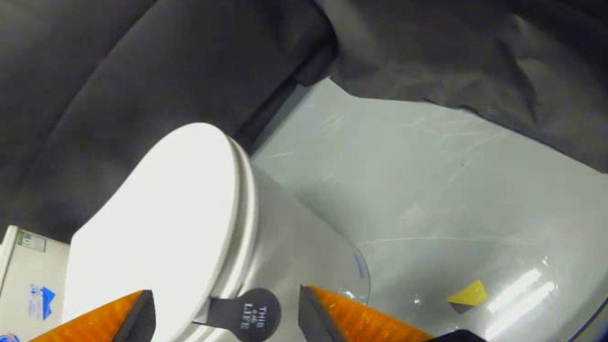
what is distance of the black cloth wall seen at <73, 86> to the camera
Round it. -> 55 cm
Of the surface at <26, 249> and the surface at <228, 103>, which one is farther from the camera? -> the surface at <228, 103>
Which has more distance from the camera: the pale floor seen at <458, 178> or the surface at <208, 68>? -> the surface at <208, 68>
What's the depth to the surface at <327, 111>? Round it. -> 86 cm
